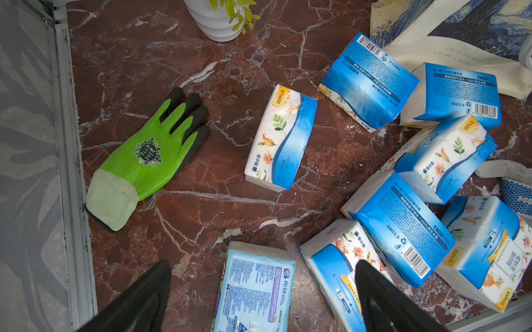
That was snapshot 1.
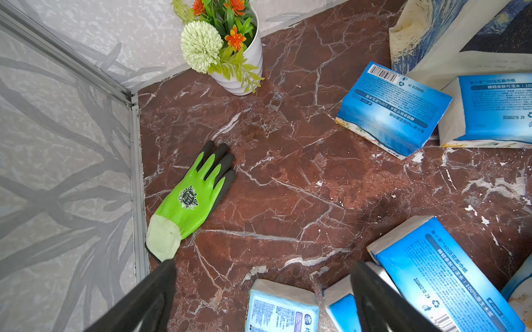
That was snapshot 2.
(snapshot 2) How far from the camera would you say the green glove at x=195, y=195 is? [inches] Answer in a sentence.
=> The camera is separated from the green glove at x=195, y=195 by 14.6 in.
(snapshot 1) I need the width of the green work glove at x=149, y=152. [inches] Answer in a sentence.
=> To fit around the green work glove at x=149, y=152, the fingers should spread 3.6 in.
